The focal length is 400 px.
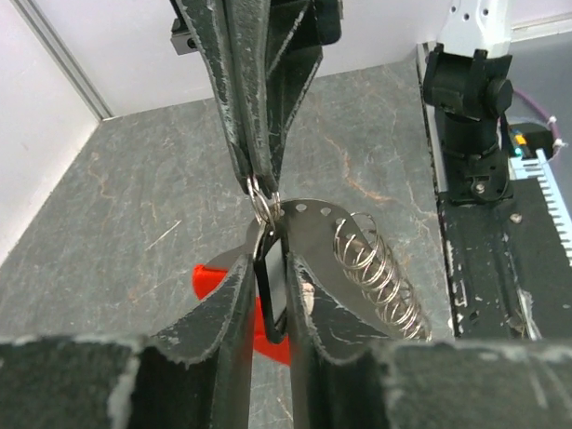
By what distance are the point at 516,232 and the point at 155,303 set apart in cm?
44.1

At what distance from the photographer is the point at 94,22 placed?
2.620 ft

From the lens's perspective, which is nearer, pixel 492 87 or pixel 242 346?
pixel 242 346

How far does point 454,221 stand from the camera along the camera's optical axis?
47.8 centimetres

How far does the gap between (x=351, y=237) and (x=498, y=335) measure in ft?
0.977

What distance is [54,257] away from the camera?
64.4 centimetres

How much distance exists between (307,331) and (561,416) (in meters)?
0.053

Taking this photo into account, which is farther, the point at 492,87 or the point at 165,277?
the point at 165,277

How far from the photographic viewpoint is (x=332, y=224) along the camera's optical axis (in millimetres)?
165

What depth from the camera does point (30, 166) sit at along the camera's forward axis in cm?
77.5

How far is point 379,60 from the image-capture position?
0.776 metres

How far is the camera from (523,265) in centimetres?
41.7

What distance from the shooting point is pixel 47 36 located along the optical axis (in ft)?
2.672

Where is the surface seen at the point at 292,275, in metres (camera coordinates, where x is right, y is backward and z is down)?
(0.002, -0.122, 0.019)

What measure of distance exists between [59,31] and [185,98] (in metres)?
0.285

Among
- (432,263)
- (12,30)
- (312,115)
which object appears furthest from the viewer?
(12,30)

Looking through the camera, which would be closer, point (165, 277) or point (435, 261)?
point (435, 261)

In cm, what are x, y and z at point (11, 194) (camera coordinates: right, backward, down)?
(-51.5, -73.3, -3.7)

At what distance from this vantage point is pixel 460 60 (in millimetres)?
431

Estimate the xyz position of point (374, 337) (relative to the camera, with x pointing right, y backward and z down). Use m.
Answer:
(0.017, -0.078, 0.024)

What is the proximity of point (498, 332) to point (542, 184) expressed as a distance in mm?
201

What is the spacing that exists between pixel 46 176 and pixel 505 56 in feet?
2.688

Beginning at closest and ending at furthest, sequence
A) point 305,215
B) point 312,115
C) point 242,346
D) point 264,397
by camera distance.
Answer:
point 242,346 → point 305,215 → point 264,397 → point 312,115
